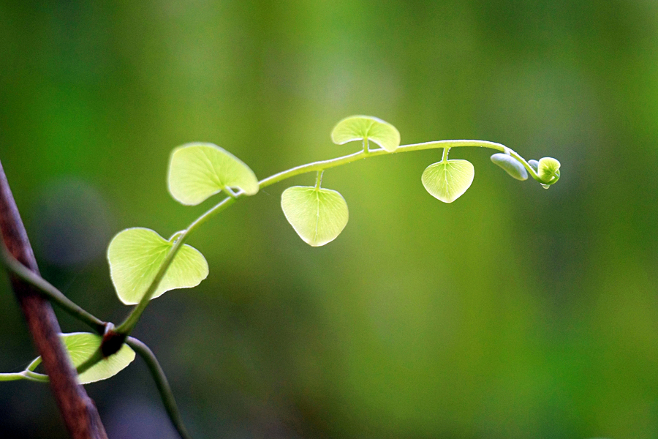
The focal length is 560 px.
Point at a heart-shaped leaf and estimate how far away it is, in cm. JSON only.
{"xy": [85, 351], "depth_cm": 12.6}
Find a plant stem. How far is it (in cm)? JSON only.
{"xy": [288, 174], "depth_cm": 11.0}
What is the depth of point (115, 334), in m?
0.104
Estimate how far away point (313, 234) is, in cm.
13.1
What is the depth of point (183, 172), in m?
0.107
